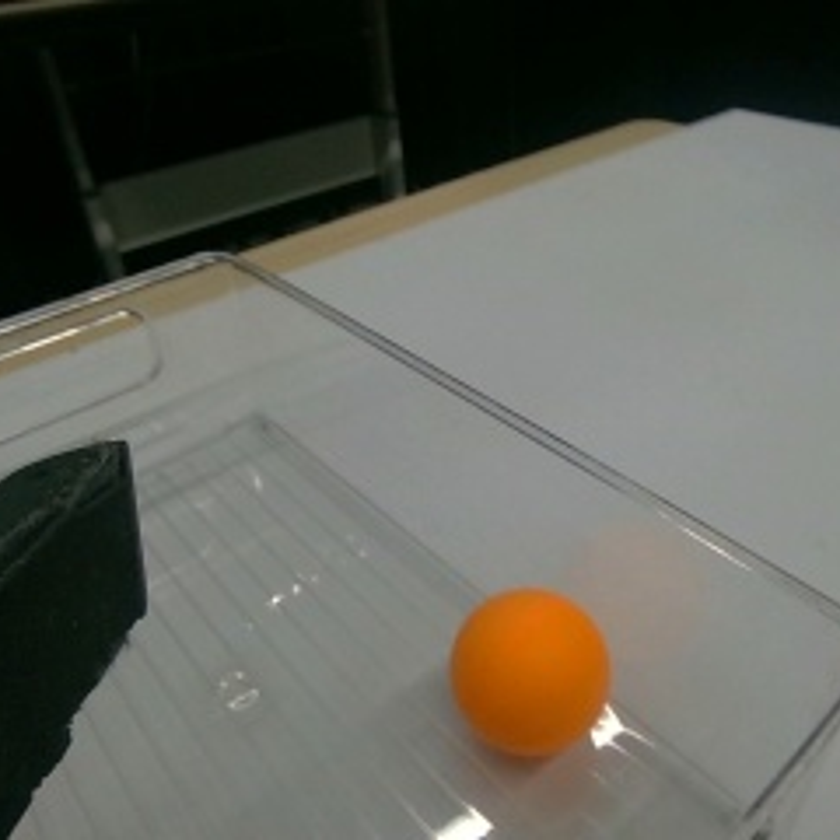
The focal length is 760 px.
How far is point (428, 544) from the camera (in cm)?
27.0
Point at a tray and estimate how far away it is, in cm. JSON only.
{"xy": [404, 358], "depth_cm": 22.4}
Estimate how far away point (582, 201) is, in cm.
52.9
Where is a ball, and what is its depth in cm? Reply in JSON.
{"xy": [530, 673], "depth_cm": 18.2}
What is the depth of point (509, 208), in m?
0.525
